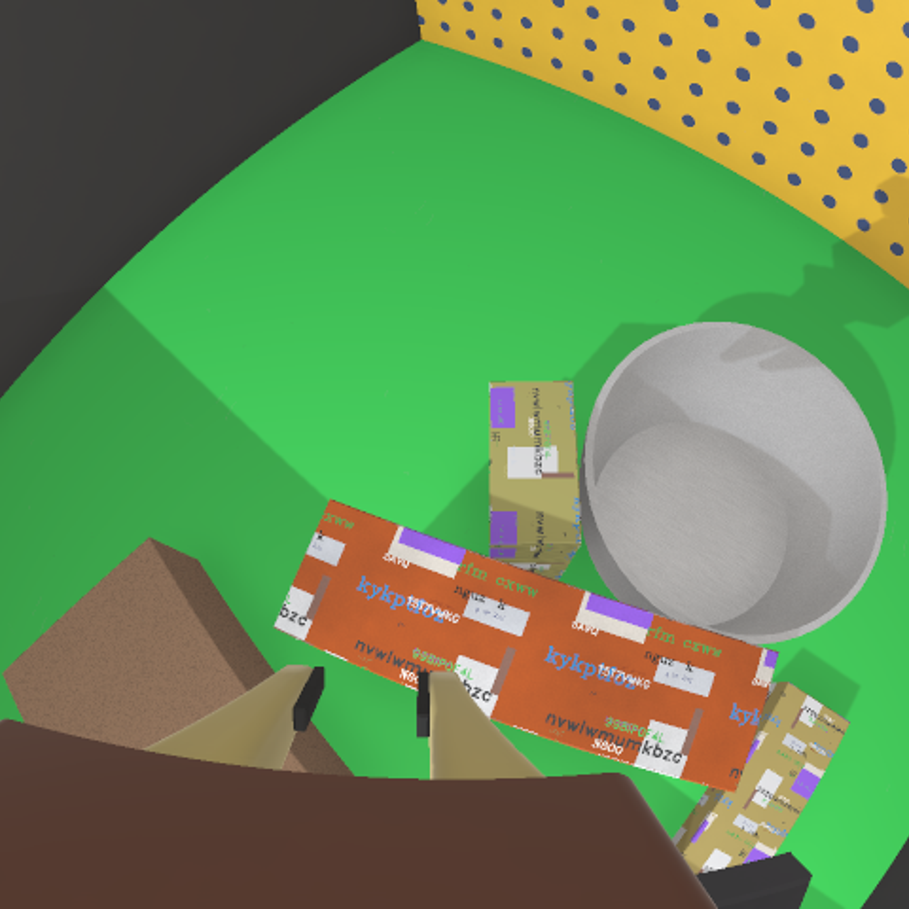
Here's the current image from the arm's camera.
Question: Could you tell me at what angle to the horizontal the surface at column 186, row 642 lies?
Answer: ~0 deg.

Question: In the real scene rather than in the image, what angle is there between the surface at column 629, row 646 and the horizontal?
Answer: ~0 deg.

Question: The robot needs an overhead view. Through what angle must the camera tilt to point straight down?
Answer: ~22 deg.

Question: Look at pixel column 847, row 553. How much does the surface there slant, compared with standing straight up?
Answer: ~4 deg.

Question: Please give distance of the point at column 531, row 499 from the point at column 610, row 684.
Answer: ~106 mm.

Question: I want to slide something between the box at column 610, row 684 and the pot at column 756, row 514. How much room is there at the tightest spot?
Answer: ~6 mm.

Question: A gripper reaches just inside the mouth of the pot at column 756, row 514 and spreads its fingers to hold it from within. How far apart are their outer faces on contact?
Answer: ~196 mm.

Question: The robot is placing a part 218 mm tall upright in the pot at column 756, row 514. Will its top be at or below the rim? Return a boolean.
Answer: False

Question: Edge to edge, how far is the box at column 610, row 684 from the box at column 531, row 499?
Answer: ~13 mm.

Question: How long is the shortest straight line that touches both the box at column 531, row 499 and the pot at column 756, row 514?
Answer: ~7 mm.

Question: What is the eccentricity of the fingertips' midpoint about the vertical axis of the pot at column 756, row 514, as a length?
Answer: ~214 mm.

